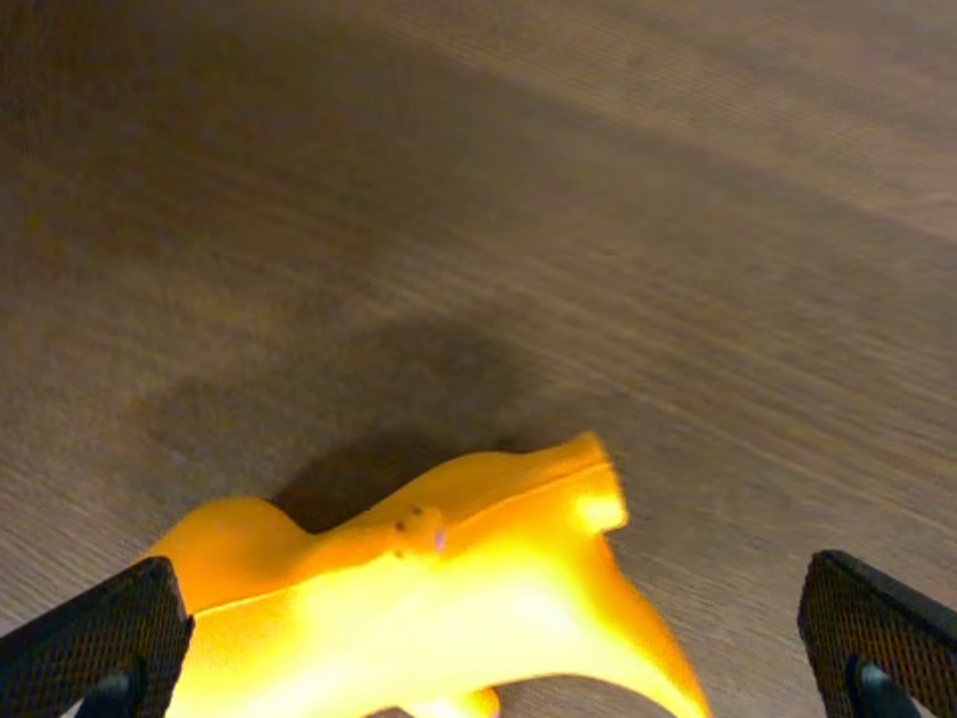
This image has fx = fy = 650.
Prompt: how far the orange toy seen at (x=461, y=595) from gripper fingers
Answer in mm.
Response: 62 mm

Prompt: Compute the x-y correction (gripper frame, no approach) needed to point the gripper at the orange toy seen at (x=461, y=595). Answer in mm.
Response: left by 8 mm; down by 45 mm

